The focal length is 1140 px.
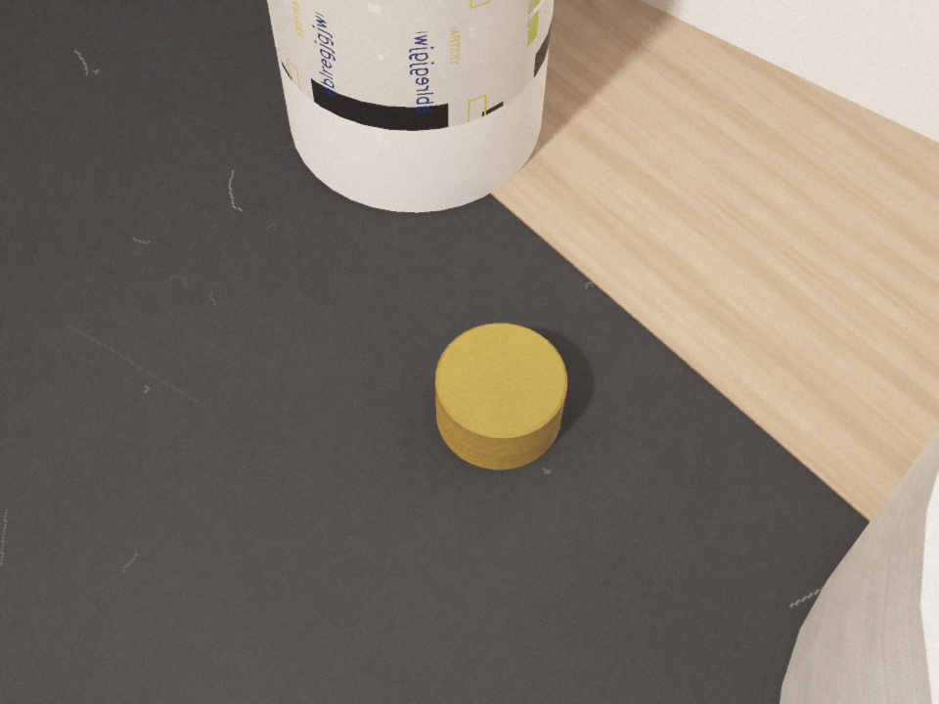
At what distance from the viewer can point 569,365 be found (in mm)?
351

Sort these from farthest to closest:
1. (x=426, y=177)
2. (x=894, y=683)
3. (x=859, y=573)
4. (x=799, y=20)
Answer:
(x=799, y=20) > (x=426, y=177) > (x=859, y=573) > (x=894, y=683)

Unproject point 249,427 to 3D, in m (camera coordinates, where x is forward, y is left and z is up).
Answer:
(0.338, 0.065, -0.022)

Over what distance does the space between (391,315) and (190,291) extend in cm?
6.5

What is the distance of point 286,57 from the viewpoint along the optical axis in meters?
0.346

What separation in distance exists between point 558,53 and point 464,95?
0.308 ft

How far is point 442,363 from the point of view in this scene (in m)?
0.324

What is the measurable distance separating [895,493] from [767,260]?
0.132 m

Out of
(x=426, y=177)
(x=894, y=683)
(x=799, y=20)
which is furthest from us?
(x=799, y=20)

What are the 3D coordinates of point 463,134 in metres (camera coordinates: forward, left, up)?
(0.350, 0.002, 0.067)

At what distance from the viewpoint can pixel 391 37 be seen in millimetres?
312

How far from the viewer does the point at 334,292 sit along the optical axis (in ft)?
1.190

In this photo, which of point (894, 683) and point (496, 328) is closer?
point (894, 683)

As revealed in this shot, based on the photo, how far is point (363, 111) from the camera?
34.0cm

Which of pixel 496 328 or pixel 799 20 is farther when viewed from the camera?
pixel 799 20

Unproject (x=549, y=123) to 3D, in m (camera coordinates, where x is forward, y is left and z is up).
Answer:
(0.399, -0.028, 0.080)

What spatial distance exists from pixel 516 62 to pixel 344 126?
0.056 m

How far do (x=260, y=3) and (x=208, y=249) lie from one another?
0.113m

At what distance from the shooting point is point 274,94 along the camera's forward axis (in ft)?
1.330

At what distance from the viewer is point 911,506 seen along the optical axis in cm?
21.9

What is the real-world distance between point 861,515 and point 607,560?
0.245 feet

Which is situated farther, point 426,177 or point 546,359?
point 426,177

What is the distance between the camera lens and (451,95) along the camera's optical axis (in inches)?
13.13
